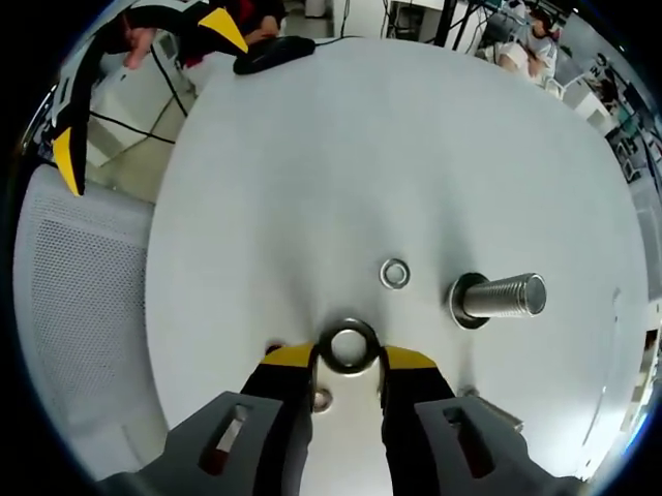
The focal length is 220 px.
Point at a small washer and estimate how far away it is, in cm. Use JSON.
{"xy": [395, 273], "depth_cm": 13.4}
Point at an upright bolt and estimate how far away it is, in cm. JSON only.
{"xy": [497, 296], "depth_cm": 8.0}
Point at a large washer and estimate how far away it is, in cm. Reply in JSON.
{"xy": [349, 346], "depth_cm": 12.4}
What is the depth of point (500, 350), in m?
0.12
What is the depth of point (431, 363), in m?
0.08
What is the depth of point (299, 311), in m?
0.13
